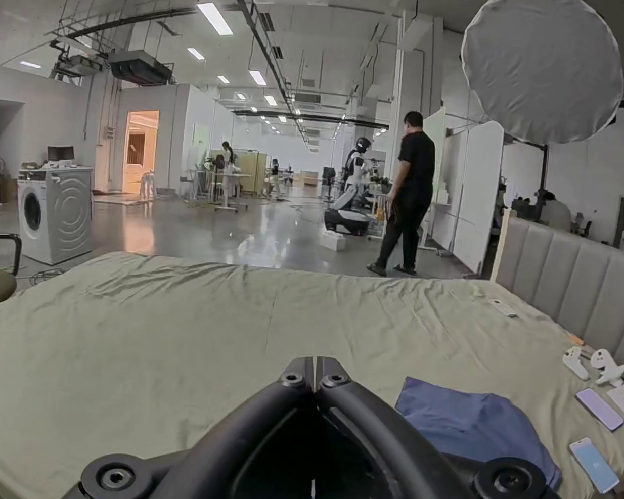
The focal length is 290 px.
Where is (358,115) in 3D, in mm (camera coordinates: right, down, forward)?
(1284, -3679, 7250)

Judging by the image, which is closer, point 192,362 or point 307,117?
point 192,362

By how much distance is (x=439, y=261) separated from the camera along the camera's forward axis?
3498 millimetres

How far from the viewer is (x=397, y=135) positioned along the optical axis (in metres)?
5.730

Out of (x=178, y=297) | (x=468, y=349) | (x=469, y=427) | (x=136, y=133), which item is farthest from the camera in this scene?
(x=136, y=133)

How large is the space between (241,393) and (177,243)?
10.141ft

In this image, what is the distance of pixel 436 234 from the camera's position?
14.223 feet

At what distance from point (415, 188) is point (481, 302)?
5.516 feet

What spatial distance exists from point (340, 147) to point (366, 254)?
15.332 feet

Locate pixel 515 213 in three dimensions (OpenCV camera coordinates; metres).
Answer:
(1.043, -0.175, 1.233)

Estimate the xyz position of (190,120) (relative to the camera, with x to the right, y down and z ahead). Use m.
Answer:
(-3.115, -3.269, 6.424)

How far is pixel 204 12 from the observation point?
3.248 meters

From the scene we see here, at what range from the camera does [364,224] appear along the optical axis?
444.7cm

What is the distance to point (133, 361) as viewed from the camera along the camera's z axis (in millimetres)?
544

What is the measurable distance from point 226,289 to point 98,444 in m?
0.711

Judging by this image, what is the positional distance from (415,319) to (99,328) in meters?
0.966

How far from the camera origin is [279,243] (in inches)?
145.35

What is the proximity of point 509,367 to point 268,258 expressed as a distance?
2657 mm

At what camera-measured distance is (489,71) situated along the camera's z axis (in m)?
1.058

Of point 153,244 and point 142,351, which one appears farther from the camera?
point 153,244

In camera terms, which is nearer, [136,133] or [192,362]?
[192,362]

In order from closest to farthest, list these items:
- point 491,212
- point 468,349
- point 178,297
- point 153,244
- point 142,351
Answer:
point 142,351 → point 468,349 → point 178,297 → point 491,212 → point 153,244

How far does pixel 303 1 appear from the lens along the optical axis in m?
2.846
